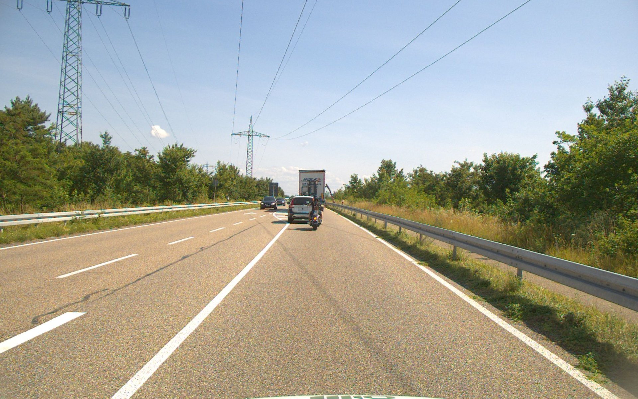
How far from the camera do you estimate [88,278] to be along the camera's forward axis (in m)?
9.82

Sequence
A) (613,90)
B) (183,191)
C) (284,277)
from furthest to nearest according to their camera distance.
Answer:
(183,191)
(613,90)
(284,277)

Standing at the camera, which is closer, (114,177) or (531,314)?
(531,314)

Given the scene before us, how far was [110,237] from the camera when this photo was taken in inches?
732

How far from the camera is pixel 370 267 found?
38.8 ft

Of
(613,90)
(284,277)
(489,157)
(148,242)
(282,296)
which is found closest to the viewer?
(282,296)

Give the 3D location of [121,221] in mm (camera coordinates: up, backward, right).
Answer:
(-1076, -24274, -9174)

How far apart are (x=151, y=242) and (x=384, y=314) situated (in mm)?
11802

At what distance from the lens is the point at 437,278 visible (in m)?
10.4

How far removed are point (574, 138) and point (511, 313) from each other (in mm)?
12743

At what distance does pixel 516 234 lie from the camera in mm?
19709

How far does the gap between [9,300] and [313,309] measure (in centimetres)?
432

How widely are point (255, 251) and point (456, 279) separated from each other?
655 centimetres

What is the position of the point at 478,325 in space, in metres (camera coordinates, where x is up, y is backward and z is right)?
(-1.51, -6.57, 1.89)

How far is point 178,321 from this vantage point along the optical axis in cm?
650

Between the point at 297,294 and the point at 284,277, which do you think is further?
the point at 284,277

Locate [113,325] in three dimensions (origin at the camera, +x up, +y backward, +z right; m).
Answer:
(-1.44, -6.26, -2.46)

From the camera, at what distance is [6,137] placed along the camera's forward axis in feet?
96.5

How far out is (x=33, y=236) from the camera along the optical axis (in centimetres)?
1698

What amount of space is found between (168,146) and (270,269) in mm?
43665

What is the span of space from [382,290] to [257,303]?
2311 mm

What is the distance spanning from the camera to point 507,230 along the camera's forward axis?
68.1 ft

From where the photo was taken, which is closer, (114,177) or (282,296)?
(282,296)
